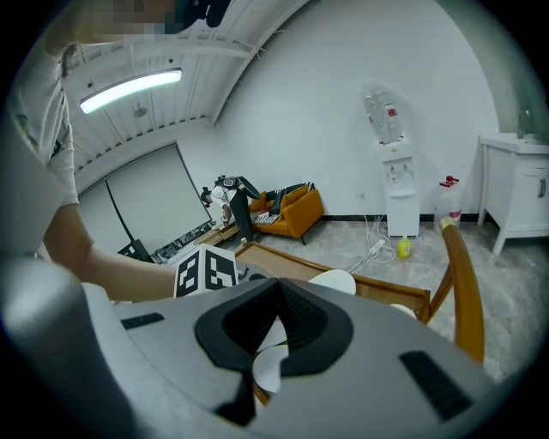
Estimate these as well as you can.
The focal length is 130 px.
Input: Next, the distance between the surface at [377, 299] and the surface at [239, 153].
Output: 3.04 m.
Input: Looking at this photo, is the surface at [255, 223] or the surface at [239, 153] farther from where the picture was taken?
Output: The surface at [239, 153].
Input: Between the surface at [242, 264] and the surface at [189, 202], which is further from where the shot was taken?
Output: The surface at [189, 202].
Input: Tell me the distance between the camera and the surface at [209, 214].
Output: 2.80 m.
